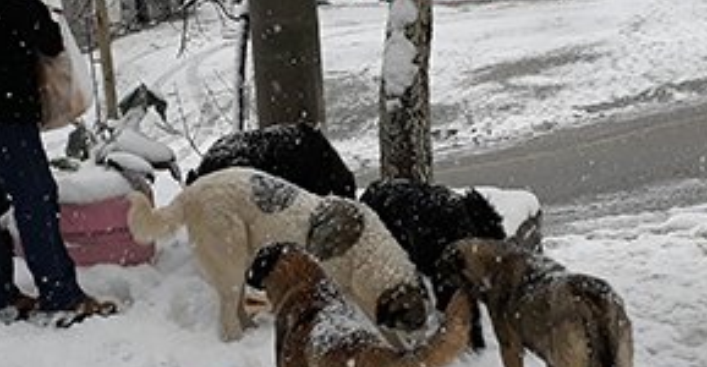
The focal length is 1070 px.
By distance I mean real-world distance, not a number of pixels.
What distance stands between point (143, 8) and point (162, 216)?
2093cm

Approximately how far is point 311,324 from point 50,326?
158 cm

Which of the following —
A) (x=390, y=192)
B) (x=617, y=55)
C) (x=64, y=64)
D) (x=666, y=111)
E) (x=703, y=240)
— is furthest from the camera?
(x=617, y=55)

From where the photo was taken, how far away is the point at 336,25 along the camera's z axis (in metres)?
24.5

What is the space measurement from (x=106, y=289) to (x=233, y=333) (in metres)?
0.74

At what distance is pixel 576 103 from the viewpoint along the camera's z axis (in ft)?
46.7

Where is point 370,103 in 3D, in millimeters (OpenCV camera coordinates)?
(248, -1137, 15337)

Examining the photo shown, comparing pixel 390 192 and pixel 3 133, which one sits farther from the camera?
pixel 390 192

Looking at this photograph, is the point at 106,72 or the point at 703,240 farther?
the point at 106,72

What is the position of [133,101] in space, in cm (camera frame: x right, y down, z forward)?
(-143, -53, 703)

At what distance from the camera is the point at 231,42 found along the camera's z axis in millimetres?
20464

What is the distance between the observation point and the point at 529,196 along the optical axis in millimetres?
6281

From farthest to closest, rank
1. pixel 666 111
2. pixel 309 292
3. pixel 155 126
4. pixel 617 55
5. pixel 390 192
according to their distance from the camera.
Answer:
1. pixel 617 55
2. pixel 666 111
3. pixel 155 126
4. pixel 390 192
5. pixel 309 292

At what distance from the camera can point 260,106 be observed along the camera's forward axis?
6602 millimetres

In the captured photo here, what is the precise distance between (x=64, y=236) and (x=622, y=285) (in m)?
3.19

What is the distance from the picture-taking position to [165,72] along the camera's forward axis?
18.0 metres

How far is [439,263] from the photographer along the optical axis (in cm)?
462

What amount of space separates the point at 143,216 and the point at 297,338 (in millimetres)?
1600

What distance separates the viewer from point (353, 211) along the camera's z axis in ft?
15.7

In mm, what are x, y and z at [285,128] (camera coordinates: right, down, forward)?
(-386, -310, 6063)

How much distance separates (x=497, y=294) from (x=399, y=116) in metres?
2.35

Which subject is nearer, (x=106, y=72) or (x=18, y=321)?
(x=18, y=321)

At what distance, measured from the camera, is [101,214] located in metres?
5.29
